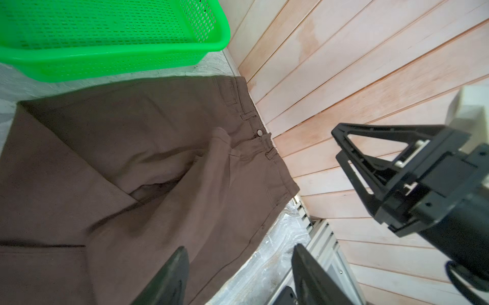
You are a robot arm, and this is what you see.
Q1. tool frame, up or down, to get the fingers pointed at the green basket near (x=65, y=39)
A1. Up.

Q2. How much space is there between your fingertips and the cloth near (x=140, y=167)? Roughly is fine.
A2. 0.25 m.

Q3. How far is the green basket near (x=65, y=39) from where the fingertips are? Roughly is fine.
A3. 0.42 m.

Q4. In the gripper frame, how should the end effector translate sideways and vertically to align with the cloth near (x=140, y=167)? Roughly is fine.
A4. 0.16 m left and 0.05 m down.

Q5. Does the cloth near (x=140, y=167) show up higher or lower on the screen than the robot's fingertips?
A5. Higher.

